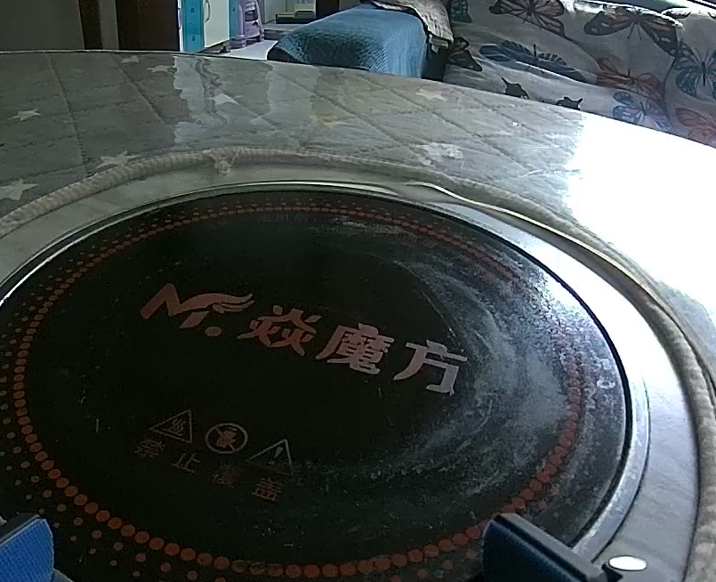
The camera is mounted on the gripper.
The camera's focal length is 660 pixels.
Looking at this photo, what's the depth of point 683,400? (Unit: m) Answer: About 0.205 meters.
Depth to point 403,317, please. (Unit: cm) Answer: About 23.3 centimeters from the camera.
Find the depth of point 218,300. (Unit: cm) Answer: That's 23.6 centimeters.
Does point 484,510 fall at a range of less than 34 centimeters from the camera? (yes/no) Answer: yes
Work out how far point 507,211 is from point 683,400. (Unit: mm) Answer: Roughly 133 millimeters in a straight line.
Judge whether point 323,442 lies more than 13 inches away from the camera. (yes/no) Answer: no
